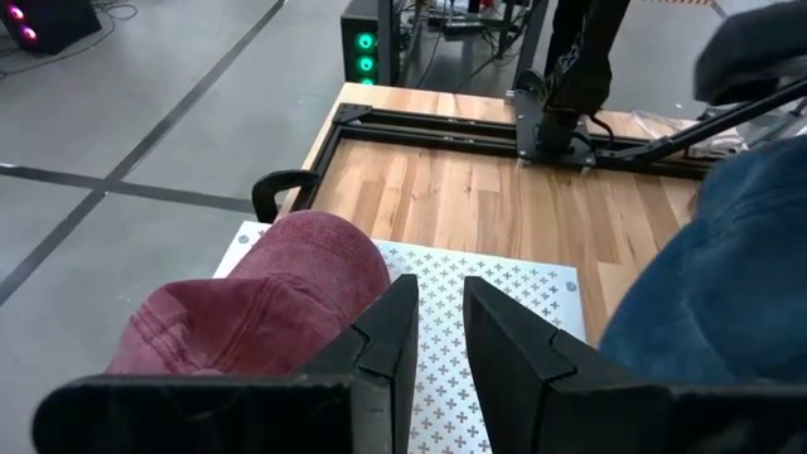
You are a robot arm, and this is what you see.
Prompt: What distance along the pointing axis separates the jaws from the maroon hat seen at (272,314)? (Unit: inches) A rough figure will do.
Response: roughly 5in

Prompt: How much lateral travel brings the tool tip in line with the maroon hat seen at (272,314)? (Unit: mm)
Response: 97mm to the left

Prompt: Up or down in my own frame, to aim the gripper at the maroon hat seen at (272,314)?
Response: down

